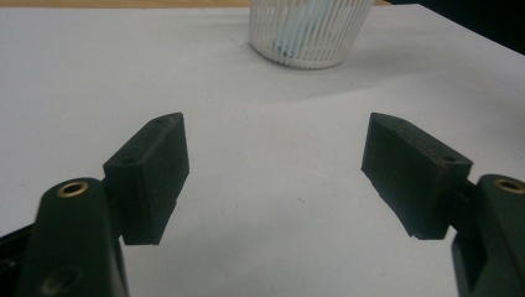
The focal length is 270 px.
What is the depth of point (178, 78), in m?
0.24
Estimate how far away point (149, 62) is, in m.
0.25
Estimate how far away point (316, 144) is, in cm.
21.7
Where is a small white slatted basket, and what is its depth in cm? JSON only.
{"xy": [306, 31], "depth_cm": 26.7}
